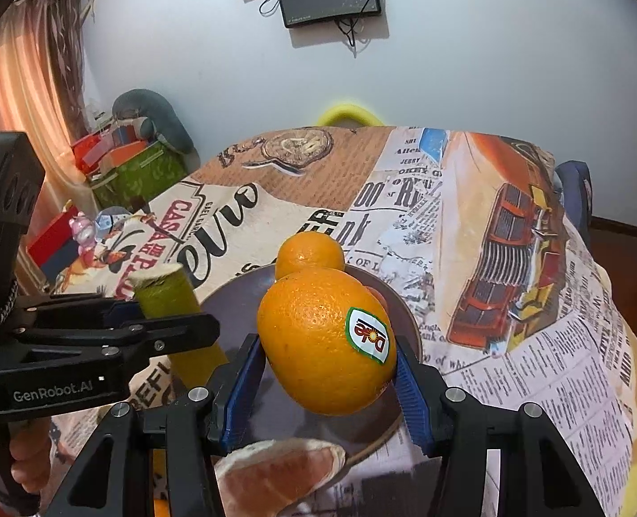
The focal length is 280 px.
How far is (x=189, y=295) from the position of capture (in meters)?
0.136

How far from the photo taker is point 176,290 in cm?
12.8

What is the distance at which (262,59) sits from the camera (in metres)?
1.009

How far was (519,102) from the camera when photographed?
0.802 metres

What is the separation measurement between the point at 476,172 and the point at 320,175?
0.768 feet

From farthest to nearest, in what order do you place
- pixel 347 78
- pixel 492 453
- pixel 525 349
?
1. pixel 347 78
2. pixel 525 349
3. pixel 492 453

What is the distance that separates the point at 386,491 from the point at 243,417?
0.390 ft

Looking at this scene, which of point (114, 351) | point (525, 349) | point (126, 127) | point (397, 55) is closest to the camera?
point (114, 351)

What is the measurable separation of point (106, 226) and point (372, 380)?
75.1 centimetres

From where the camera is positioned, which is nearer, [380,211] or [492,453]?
[492,453]

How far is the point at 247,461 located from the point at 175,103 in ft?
5.522

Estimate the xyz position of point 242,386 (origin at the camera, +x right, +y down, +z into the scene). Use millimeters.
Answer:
(-25, 42, 82)

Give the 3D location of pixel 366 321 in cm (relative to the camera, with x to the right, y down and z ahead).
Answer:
(1.6, 2.1, 8.8)

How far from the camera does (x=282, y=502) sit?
10.4 centimetres

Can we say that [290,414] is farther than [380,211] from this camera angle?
No

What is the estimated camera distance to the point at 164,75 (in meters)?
1.114

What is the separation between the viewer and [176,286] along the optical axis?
0.128 m

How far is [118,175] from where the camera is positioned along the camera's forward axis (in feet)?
3.566

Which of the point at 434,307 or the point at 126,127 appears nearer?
the point at 434,307

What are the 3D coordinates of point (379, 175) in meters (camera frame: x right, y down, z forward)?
(0.090, -0.124, 0.393)

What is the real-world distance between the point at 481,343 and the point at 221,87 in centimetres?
147.4

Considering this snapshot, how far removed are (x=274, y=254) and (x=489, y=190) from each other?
279 mm

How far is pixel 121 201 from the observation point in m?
1.191
